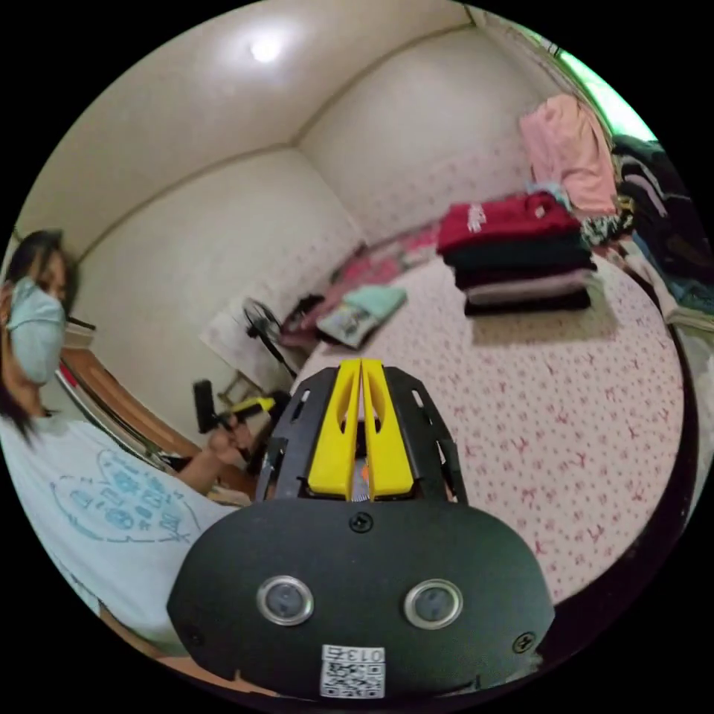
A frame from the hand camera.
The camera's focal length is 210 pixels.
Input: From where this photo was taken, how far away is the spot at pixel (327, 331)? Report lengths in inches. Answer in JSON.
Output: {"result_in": 32}
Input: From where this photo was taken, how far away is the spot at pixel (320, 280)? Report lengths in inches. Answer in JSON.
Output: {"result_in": 95}
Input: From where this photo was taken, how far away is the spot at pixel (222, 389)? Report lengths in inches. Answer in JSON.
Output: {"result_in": 70}
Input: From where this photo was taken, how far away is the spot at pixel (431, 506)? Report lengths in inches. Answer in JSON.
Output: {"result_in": 2}
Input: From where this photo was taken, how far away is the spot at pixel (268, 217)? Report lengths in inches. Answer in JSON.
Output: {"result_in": 76}
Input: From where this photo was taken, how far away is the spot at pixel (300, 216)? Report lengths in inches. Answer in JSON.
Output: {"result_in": 85}
